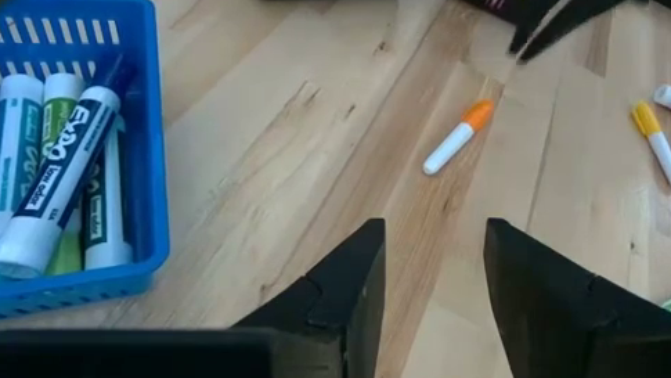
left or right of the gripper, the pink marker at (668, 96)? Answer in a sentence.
Aligning the TCP with the pink marker at (668, 96) requires a shift to the right.
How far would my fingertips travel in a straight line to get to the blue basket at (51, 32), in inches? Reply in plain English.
Straight-line range from the fingertips to the blue basket at (51, 32): 9.3 in.
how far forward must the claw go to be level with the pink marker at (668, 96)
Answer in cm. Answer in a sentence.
The gripper's remaining advance to be level with the pink marker at (668, 96) is 30.7 cm.
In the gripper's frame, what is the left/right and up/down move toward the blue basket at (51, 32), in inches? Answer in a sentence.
To line the gripper up with the blue basket at (51, 32) in its own frame, it should move 7.4 in left and 1.6 in up.
